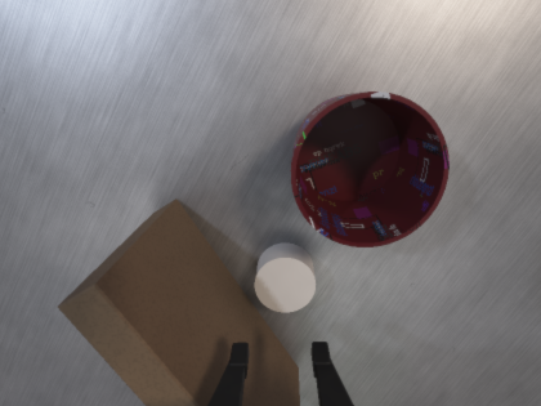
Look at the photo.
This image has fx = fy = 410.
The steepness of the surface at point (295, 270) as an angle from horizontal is 0°.
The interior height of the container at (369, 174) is 0.061 m.
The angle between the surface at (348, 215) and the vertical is 3°.
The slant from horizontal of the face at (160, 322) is 90°.
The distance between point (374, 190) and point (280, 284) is 0.076 m.
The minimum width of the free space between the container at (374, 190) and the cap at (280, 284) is 0.032 m.
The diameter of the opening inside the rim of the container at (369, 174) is 0.062 m.
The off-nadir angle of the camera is 16°.
